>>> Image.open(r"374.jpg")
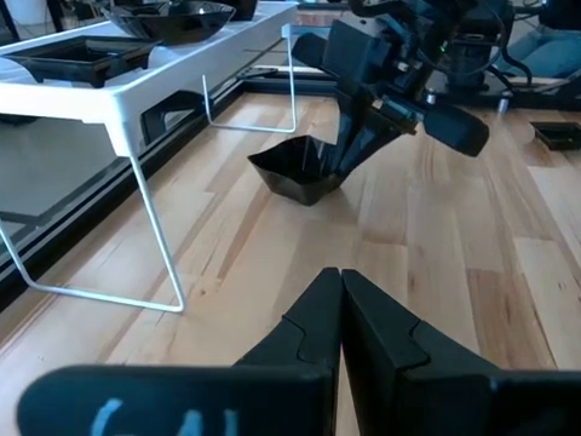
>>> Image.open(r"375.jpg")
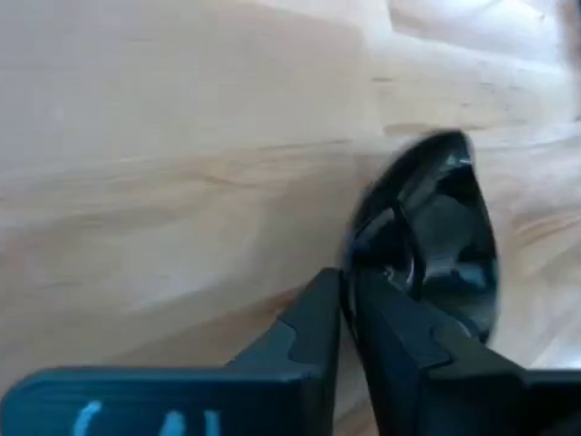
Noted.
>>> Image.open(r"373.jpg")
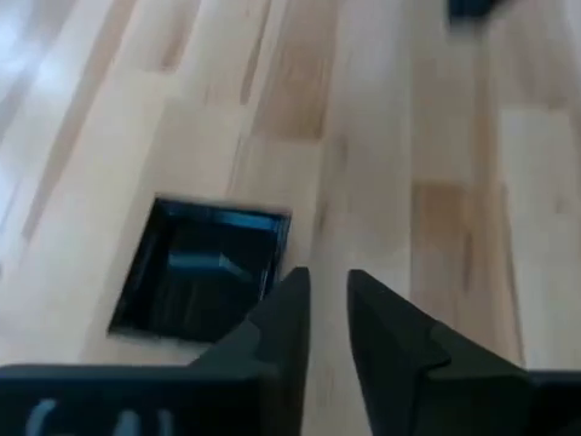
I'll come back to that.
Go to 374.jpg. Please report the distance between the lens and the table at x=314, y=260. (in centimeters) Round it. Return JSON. {"result_cm": 32}
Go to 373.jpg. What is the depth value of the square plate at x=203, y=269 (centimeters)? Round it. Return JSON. {"result_cm": 18}
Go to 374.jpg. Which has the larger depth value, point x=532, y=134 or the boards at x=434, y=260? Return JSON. {"result": "point x=532, y=134"}
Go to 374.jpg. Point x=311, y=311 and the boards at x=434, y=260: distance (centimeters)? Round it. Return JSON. {"result_cm": 26}
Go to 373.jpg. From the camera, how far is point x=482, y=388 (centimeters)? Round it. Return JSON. {"result_cm": 4}
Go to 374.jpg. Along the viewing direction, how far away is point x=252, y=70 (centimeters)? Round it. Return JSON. {"result_cm": 72}
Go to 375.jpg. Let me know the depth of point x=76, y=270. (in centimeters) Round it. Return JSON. {"result_cm": 9}
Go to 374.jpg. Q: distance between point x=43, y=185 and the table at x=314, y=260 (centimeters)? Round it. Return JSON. {"result_cm": 234}
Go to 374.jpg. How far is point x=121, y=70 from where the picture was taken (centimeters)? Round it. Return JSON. {"result_cm": 22}
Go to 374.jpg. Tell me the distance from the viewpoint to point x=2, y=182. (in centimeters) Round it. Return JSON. {"result_cm": 226}
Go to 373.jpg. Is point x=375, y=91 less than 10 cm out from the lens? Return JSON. {"result": false}
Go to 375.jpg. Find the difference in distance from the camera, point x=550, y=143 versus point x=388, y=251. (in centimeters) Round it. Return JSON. {"result_cm": 13}
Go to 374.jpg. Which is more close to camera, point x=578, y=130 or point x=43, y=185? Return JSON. {"result": "point x=578, y=130"}
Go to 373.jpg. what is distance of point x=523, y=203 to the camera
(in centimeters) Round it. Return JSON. {"result_cm": 18}
